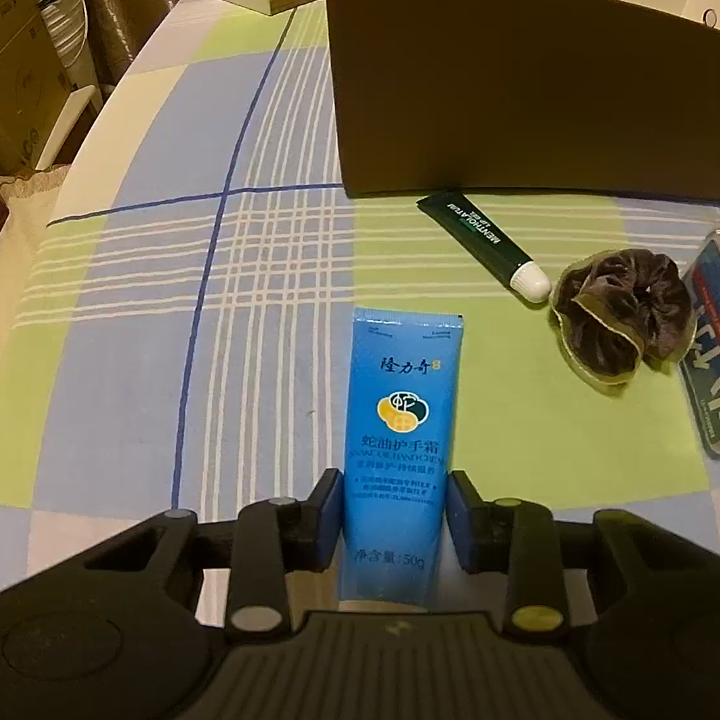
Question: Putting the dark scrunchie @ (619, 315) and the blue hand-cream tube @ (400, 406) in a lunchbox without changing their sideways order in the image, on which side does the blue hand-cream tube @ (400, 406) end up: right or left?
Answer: left

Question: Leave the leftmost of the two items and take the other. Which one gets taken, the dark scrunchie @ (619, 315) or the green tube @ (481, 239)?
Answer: the dark scrunchie

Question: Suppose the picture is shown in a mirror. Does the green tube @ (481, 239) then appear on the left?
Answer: yes

